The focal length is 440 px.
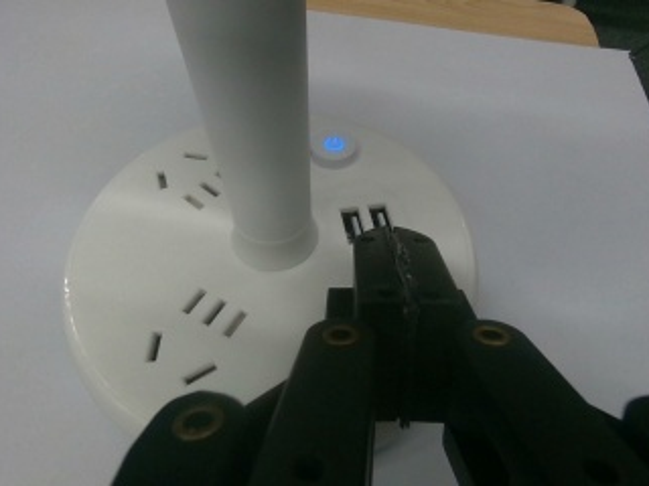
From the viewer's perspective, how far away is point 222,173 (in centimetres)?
10.4

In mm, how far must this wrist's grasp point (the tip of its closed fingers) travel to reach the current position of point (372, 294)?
33

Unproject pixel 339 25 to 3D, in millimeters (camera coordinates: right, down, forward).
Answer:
(9, -129, 260)

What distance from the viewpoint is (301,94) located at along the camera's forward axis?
87 mm

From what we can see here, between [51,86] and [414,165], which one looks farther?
[51,86]

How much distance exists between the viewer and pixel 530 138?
0.668 ft

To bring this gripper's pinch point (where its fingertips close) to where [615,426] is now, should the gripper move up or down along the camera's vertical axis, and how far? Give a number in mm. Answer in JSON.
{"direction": "down", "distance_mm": 19}

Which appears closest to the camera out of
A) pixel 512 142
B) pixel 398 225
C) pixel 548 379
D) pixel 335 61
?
pixel 548 379

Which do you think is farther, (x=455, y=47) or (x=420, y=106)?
(x=455, y=47)

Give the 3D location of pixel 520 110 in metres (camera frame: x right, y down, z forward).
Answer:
(0.099, -0.067, 0.216)

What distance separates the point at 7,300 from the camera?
0.495 ft

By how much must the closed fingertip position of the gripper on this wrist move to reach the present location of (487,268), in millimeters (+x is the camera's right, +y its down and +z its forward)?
(47, 3, 50)

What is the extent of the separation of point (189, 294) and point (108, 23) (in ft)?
0.696

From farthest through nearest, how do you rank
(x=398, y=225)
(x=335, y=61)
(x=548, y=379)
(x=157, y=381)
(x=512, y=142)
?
(x=335, y=61) → (x=512, y=142) → (x=398, y=225) → (x=157, y=381) → (x=548, y=379)

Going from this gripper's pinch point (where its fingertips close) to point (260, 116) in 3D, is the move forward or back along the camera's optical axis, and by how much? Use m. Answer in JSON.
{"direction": "back", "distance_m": 0.026}

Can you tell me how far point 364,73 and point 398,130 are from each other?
1.83 inches

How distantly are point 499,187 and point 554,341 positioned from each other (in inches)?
2.76

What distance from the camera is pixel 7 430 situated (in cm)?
12.7

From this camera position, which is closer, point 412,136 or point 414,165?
point 414,165

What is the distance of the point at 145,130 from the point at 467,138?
0.147m

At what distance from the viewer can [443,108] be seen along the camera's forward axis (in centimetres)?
21.5

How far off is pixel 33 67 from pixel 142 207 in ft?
0.496

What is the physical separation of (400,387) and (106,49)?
0.800 feet

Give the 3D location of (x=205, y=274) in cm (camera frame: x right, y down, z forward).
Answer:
(-3.2, 0.9, 12.2)

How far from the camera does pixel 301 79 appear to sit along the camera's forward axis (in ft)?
0.279

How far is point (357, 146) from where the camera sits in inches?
5.99

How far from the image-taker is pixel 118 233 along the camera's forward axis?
13.1 centimetres
